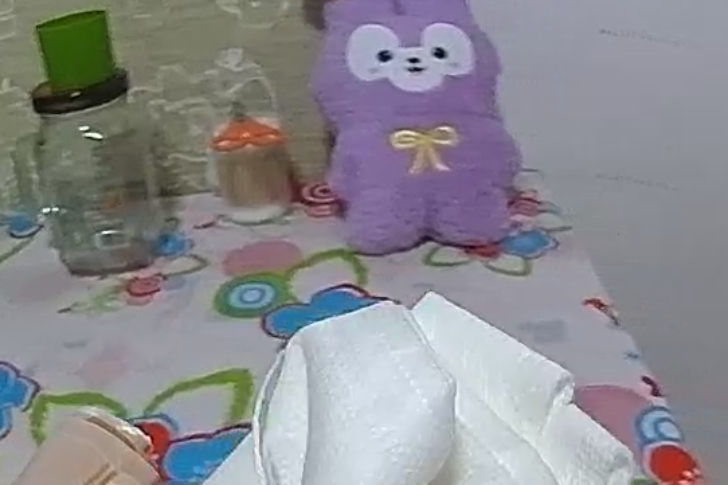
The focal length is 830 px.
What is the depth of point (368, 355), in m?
0.12
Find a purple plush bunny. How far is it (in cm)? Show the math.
Position in the image: (425, 159)
Endpoints: (333, 127), (495, 99)
Span in the image = sqrt((495 - 333)**2 + (127 - 99)**2) = 164 px
Real span ~ 12.1 cm
Depth = focal length * real span / span in the image = 830 * 12.1 / 164 = 61.2 cm
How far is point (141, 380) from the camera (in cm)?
48.6
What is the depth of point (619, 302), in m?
0.79
